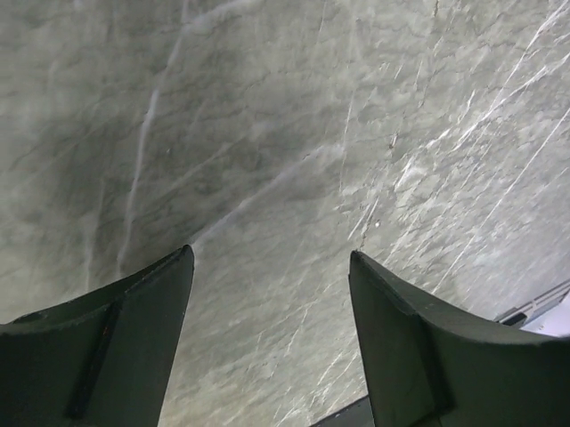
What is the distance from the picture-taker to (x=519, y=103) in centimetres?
22.8

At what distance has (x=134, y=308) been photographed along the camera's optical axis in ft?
0.308

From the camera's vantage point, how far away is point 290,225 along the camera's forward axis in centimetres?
17.9

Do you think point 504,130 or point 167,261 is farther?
point 504,130

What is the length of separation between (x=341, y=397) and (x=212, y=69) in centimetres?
34.7

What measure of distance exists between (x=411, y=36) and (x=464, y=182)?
0.130 metres

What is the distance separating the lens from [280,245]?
18.4 centimetres

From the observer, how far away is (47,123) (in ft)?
0.337

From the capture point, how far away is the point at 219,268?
0.170m

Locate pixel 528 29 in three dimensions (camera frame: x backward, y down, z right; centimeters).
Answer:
(-19.1, -10.3, 13.6)

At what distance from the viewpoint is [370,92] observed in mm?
159

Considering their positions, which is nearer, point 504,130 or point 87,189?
point 87,189

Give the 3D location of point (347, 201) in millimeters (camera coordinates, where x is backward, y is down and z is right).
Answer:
(-192, -8, 35)

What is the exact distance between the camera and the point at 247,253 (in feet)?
0.573

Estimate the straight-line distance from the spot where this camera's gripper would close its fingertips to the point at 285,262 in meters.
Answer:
0.046

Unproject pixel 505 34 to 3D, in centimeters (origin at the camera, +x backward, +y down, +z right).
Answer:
(-18.3, -9.7, 11.8)

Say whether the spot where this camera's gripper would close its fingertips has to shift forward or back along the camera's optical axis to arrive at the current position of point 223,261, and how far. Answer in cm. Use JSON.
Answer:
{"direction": "forward", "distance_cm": 2.0}

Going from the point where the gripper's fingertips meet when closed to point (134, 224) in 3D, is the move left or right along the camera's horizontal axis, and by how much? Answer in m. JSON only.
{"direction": "left", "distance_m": 0.052}

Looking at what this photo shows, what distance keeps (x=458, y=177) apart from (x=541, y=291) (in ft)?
1.566

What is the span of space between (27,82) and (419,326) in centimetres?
11.9

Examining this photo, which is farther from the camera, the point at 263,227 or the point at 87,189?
the point at 263,227

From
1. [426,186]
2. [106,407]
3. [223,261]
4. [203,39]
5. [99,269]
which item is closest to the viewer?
[106,407]

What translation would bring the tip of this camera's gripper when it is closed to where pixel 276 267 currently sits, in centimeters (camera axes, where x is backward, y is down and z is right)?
(-4.3, 1.1, 0.2)

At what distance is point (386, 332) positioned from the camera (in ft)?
0.316

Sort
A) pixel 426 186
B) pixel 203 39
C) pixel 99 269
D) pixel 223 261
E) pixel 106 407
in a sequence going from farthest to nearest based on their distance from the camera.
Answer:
pixel 426 186, pixel 223 261, pixel 99 269, pixel 203 39, pixel 106 407

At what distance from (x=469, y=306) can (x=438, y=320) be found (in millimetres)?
392

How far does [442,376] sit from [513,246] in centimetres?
38.2
